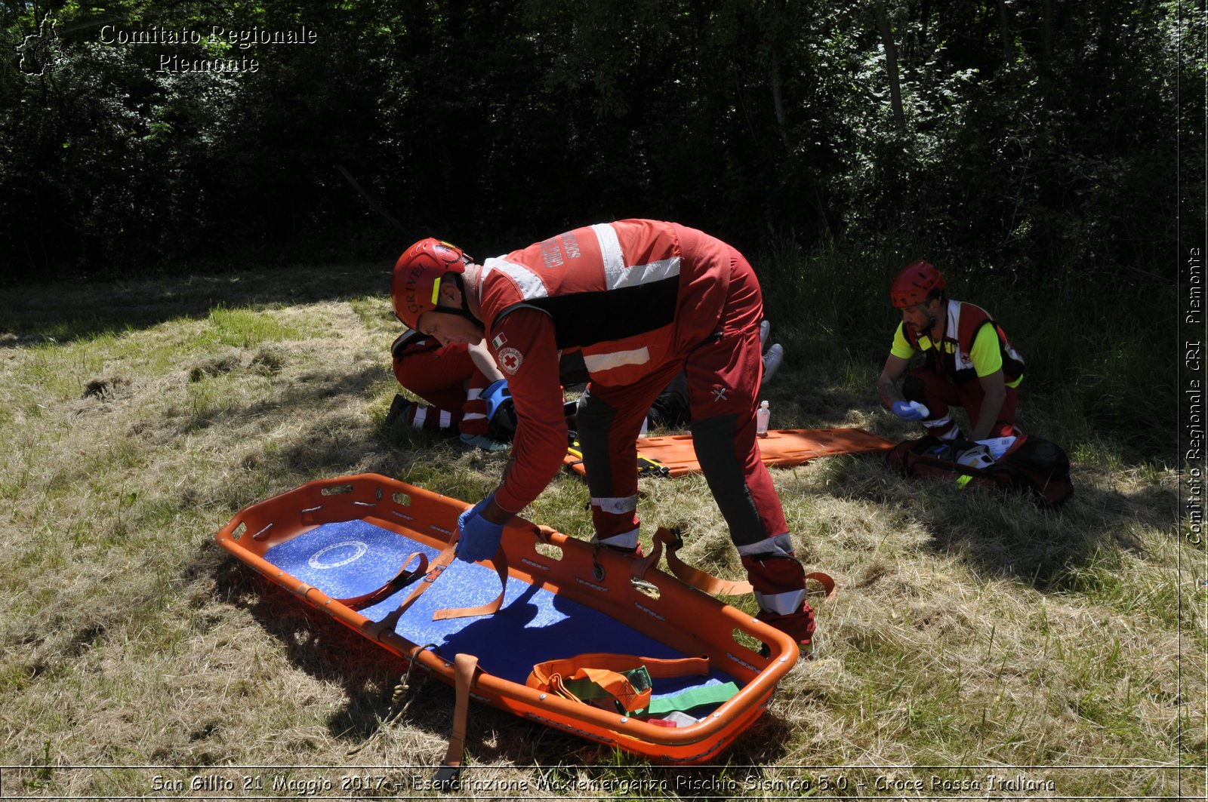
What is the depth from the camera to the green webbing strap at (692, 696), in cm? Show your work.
Edges: (647, 708), (739, 688)
True size across the view ≈ 32.2 cm
Size in the image = √((739 − 647)² + (708 − 688)²) = 94 px
Focal length ≈ 850 px
Distance = focal length × true size ÷ size in the image = 850 × 32.2 ÷ 94 = 291.2 cm
